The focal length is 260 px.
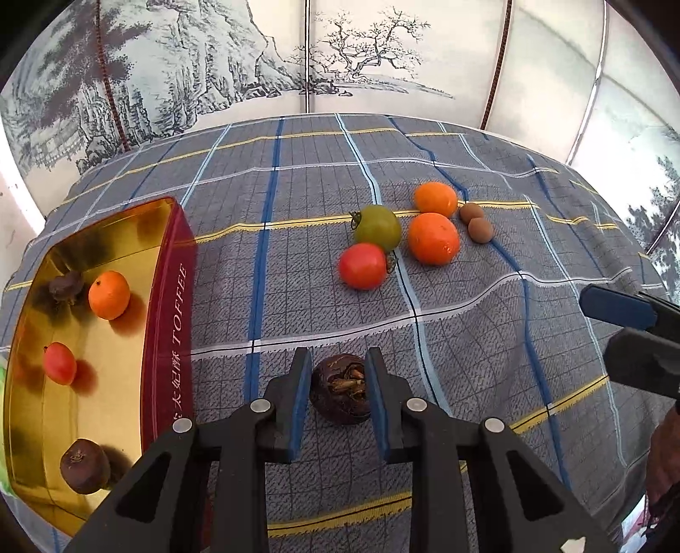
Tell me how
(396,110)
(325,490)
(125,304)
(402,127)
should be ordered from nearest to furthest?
(325,490)
(125,304)
(402,127)
(396,110)

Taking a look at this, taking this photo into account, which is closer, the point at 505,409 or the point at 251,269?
the point at 505,409

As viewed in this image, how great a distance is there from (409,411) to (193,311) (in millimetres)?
154

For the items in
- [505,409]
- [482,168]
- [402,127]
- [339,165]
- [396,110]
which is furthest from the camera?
[396,110]

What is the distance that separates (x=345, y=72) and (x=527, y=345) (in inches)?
25.20

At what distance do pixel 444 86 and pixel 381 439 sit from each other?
74.5 cm

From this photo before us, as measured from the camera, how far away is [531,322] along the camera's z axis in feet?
0.54

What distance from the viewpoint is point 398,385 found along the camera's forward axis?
0.09 meters

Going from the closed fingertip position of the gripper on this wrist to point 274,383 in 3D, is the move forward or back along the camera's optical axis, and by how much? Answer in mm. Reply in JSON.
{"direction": "back", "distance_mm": 35}

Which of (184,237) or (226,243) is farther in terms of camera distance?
(226,243)

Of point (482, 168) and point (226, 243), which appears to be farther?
point (482, 168)

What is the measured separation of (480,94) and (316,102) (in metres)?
0.45

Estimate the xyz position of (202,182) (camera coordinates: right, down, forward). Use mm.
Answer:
(-162, -128, 266)

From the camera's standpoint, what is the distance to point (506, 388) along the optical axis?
0.419 feet

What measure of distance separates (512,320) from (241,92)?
0.66 metres

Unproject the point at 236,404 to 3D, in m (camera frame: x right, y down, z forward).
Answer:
(-0.057, 0.065, 0.129)

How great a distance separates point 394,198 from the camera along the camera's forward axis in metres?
0.25

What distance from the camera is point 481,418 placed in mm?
107

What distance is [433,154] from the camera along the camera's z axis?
1.066ft

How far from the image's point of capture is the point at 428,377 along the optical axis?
0.14 meters

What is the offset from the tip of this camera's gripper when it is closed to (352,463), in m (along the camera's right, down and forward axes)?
(0.008, 0.055, -0.018)

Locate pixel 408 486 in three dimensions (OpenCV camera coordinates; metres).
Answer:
(0.030, 0.084, 0.086)

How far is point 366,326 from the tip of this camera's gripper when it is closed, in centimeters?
3.9

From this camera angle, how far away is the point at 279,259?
0.19m

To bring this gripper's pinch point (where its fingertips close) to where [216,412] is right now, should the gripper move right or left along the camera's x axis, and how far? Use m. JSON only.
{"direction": "left", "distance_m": 0.069}

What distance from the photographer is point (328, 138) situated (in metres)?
0.34

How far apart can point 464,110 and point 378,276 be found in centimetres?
68.2
